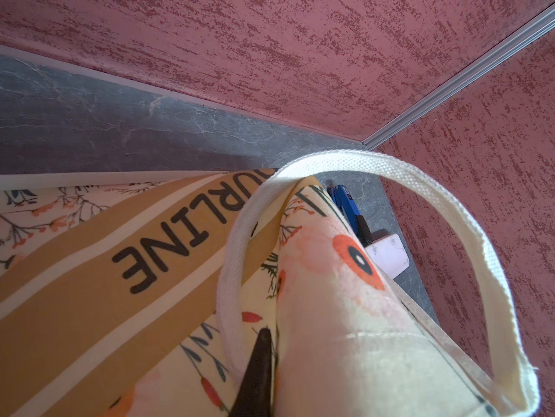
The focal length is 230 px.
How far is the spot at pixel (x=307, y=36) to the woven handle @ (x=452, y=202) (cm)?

37.6

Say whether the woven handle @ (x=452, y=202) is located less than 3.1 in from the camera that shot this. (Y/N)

N

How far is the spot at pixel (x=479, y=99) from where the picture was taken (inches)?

25.0

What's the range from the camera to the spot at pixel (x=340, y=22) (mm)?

386

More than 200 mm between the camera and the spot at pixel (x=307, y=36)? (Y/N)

Y

